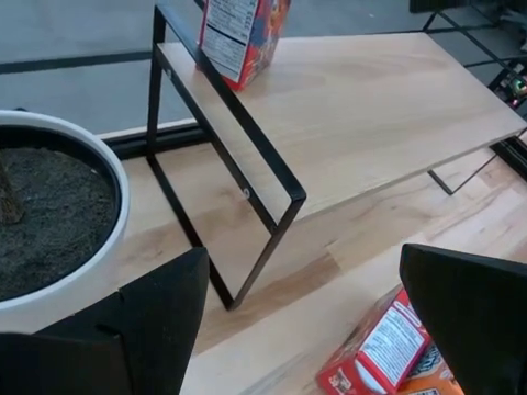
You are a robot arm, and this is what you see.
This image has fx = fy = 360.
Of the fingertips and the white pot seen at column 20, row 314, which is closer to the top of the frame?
the fingertips
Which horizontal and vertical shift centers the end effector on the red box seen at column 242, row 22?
left: 3.2 cm / up: 8.9 cm
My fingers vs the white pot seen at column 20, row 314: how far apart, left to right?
left: 13.1 cm
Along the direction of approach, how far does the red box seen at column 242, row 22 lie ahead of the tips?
approximately 19.0 cm
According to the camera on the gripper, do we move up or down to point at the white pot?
down
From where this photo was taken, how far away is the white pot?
approximately 17.0 cm
